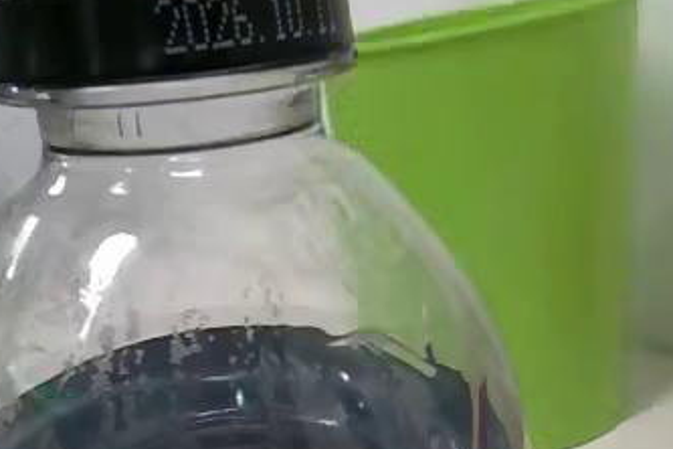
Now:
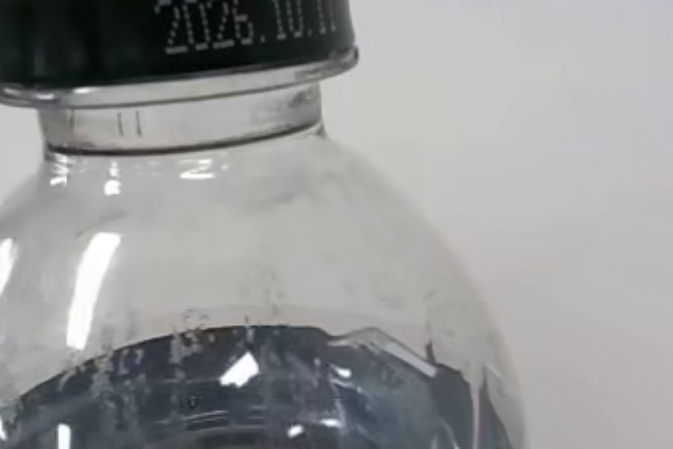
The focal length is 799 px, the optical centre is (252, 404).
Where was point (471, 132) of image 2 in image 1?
out of view
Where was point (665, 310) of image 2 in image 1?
out of view
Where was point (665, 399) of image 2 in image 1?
out of view
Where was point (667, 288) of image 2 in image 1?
out of view
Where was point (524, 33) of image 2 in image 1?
out of view
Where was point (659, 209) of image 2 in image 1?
out of view
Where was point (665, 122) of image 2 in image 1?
out of view
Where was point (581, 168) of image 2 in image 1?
out of view
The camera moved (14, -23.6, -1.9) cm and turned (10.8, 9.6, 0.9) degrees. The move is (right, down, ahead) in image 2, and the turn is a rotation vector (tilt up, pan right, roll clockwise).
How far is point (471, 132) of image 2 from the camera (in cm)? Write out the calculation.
Same point in image 1: out of view, so can't triangulate
Depth ≈ 35.9 cm
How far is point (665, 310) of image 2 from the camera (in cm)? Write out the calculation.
Same point in image 1: out of view, so can't triangulate
Depth ≈ 33.3 cm
